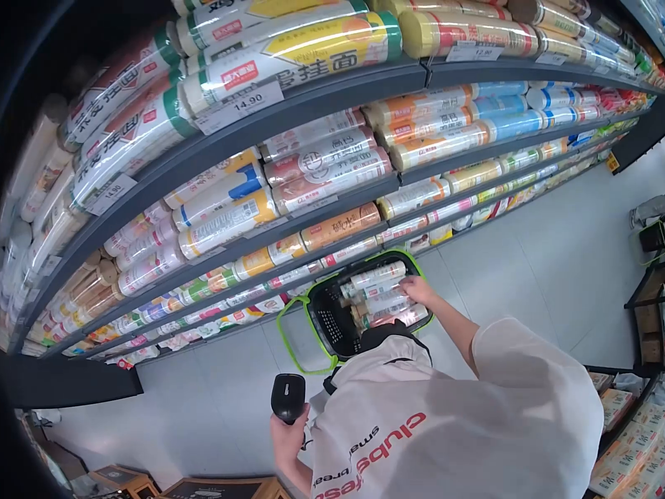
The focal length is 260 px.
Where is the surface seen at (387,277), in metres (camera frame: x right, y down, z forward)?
(0.249, 0.127, 1.130)

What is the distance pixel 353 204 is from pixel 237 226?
26.2 centimetres

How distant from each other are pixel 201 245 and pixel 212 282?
0.347 meters

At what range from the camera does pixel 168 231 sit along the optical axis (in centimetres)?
51.4

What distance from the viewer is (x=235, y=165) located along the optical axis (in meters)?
0.489

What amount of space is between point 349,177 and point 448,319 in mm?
389

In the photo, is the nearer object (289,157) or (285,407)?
(285,407)

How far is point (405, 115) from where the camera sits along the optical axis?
47.8cm

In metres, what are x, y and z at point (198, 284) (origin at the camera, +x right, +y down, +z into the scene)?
(-0.462, 0.120, 0.776)

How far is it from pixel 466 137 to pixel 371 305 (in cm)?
80.7

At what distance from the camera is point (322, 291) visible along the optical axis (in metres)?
1.176

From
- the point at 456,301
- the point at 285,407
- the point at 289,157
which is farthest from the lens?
the point at 456,301

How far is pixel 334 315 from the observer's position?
4.579ft

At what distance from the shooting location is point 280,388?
1.403ft

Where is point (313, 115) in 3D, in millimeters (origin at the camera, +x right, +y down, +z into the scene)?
(-25, -154, 264)

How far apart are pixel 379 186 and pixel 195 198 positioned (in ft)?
1.363

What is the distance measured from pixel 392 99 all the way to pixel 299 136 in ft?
0.712

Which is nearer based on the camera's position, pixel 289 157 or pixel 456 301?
pixel 289 157

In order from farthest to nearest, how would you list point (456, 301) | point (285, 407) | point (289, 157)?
point (456, 301)
point (289, 157)
point (285, 407)

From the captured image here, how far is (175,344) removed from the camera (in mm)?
1355

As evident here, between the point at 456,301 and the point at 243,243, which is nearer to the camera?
the point at 243,243

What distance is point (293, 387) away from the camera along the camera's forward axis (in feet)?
1.429

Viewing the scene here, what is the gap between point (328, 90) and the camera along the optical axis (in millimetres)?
240
